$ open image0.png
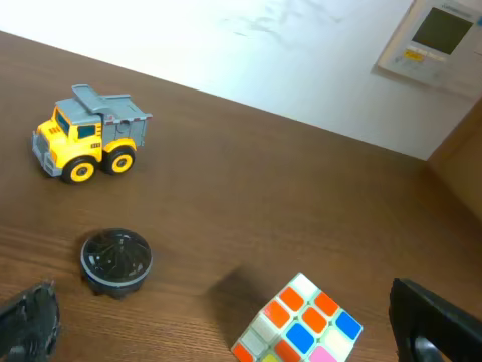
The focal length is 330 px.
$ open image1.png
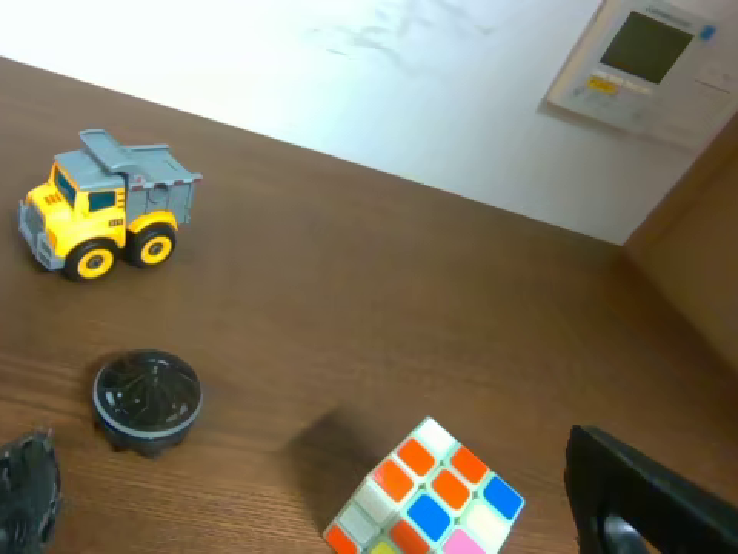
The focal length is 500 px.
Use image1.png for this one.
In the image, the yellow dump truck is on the left.
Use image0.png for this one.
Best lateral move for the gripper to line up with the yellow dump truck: left.
